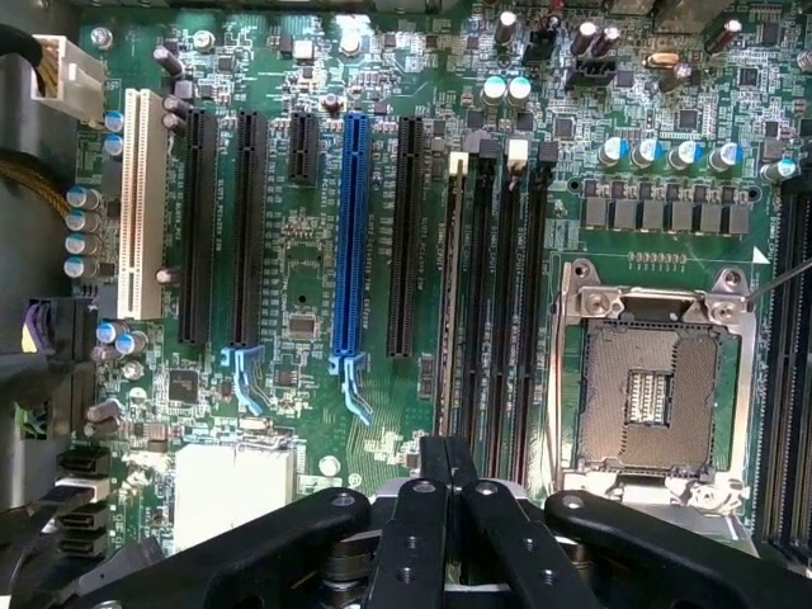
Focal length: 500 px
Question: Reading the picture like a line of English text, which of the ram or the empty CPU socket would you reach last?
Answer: the empty CPU socket

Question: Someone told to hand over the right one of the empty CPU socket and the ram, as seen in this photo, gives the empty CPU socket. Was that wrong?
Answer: no

